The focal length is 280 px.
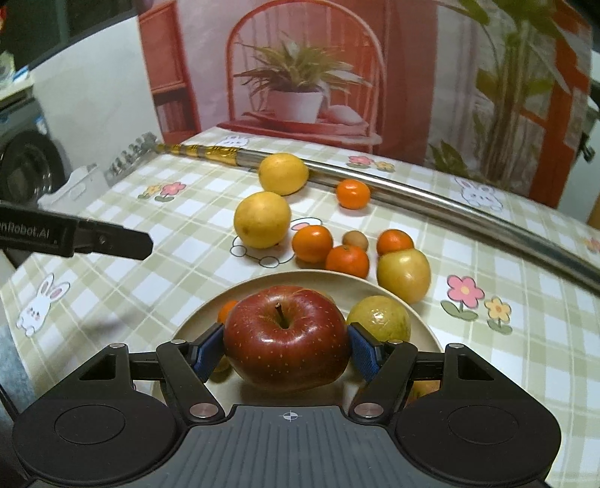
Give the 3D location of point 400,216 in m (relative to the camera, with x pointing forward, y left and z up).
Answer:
(0.314, -0.135, 0.057)

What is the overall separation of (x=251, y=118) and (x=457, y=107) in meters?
0.531

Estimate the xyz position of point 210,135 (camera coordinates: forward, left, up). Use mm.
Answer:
(583, 175, 296)

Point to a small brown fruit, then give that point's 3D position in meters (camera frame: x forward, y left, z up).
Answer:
[354, 240], at (0.258, -0.063, 0.023)

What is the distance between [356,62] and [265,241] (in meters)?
0.506

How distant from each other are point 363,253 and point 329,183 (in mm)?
159

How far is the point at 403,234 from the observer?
0.248 m

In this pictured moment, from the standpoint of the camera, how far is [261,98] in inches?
25.44

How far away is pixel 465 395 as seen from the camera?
0.056m

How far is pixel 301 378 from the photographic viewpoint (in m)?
0.113

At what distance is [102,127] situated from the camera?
1080mm

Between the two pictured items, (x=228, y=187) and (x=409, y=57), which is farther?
(x=409, y=57)

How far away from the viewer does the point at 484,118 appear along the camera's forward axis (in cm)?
43.5

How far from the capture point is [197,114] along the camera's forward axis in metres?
0.747

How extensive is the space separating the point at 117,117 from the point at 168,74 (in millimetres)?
642

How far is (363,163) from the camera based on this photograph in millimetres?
421

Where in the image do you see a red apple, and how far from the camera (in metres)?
[287, 338], 0.115 metres

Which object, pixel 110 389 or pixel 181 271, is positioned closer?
pixel 110 389

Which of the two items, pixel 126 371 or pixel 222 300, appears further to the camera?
pixel 222 300

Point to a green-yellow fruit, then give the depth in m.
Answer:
(379, 317), 0.171 m

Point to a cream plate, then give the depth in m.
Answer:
[300, 276], 0.230 m

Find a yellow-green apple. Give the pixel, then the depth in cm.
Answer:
[404,275], 20.5 cm
